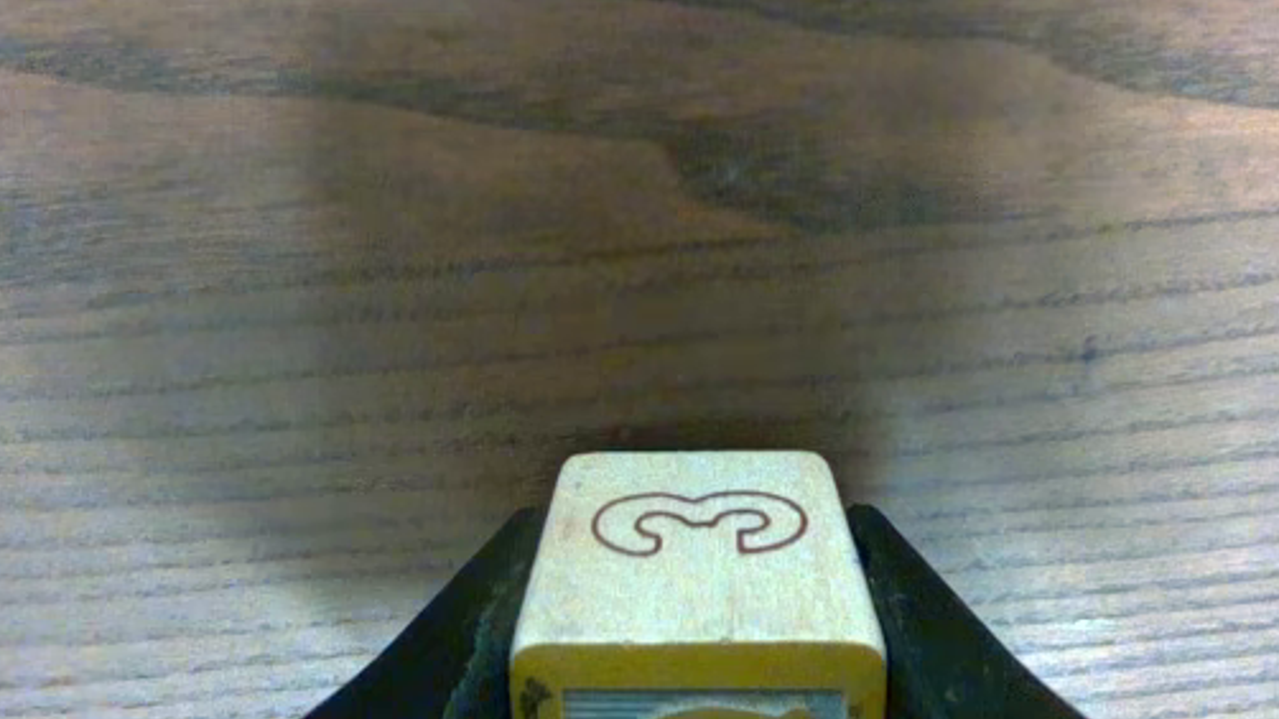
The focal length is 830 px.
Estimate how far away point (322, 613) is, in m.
0.097
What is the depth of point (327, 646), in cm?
9.7
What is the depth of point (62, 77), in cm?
8.4
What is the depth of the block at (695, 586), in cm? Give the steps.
Actual size ≈ 2.9 cm
Endpoints: (528, 586), (864, 586)
Size in the image = 864 - 528 = 336 px
Depth = focal length · actual size / size in the image = 830 · 2.9 / 336 = 7.2 cm
